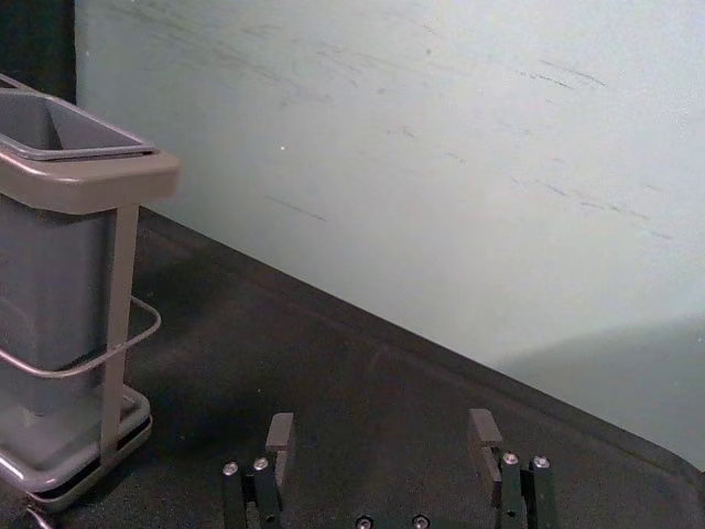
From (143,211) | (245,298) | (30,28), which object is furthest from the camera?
(30,28)

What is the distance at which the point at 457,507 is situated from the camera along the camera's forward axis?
27.3 centimetres

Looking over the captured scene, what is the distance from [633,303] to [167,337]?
2.105ft

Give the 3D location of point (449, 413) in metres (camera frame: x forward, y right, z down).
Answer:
(0.339, 0.077, 0.116)

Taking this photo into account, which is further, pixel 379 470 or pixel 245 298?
pixel 245 298

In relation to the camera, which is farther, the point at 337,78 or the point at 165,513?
the point at 337,78

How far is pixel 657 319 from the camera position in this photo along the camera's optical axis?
637 mm

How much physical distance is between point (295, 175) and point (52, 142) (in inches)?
21.88

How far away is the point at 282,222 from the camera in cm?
77.5

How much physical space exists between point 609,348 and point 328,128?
56.2cm

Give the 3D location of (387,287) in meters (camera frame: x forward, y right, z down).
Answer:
(0.756, 0.062, 0.038)

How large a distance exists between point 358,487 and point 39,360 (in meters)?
0.187

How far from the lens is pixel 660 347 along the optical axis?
2.134ft

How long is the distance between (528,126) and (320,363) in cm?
46.3

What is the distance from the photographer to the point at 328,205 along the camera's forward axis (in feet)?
2.414

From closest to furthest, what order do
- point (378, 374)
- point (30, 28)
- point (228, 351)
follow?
point (228, 351) → point (378, 374) → point (30, 28)

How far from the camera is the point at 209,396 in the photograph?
0.287m

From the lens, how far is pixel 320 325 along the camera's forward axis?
0.386m

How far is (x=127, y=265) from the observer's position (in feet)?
0.561

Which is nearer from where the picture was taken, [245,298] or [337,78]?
[245,298]

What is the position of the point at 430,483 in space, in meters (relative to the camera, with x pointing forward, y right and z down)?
(0.282, 0.051, 0.142)

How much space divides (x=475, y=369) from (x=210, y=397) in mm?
233

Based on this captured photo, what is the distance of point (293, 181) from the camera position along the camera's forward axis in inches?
29.15
